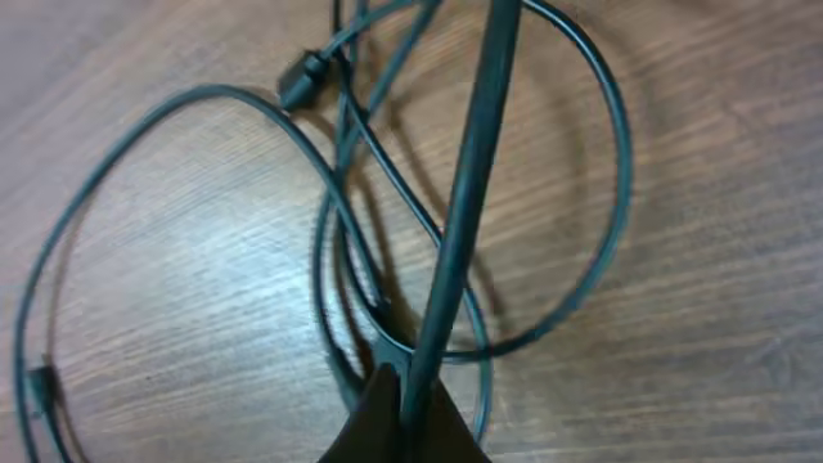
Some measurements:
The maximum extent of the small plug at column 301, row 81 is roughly 0.9 in.
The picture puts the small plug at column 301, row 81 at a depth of 5.7 in.
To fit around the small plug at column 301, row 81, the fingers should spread 0.6 in.
